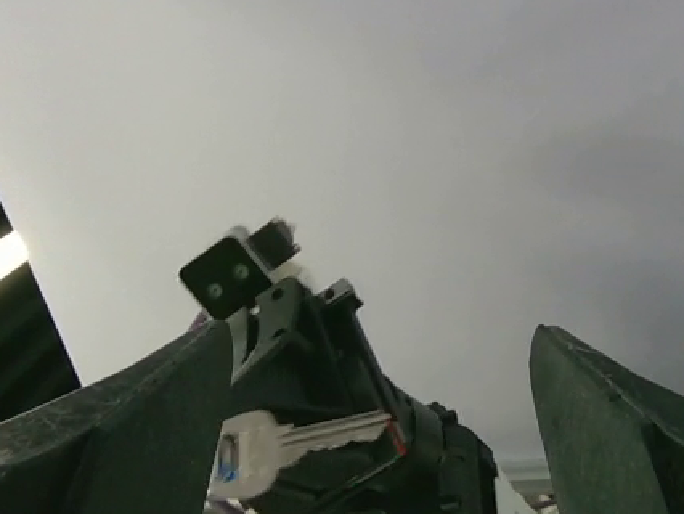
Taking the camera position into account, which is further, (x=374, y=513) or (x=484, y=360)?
(x=484, y=360)

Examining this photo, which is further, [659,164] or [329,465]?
[659,164]

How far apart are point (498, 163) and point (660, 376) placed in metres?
0.33

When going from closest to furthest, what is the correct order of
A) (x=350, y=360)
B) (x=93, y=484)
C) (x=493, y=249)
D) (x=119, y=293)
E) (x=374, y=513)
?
(x=93, y=484), (x=350, y=360), (x=374, y=513), (x=493, y=249), (x=119, y=293)

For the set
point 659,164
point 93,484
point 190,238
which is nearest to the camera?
point 93,484

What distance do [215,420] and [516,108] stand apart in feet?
1.72

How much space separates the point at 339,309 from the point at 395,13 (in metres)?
0.36

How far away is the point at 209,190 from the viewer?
2.235 feet

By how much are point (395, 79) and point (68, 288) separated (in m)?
0.46

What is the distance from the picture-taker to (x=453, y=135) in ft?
2.00

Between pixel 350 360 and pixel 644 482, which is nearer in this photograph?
pixel 644 482

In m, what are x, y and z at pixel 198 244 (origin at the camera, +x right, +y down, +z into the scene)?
(-0.158, -0.014, 0.714)

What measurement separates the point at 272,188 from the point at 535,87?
28.3 centimetres

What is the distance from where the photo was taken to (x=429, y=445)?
13.55 inches

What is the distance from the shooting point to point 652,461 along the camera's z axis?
0.08 meters

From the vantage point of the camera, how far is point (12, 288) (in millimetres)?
3515

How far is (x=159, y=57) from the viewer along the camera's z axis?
0.62m

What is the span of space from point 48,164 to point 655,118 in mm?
624

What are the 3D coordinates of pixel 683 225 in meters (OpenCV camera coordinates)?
(0.347, -0.032, 0.615)

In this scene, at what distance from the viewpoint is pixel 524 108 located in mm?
588

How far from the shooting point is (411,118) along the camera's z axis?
0.61 m

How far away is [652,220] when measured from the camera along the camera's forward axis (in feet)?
2.03

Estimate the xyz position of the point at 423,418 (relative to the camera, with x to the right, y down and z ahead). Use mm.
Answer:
(44, 87, 340)
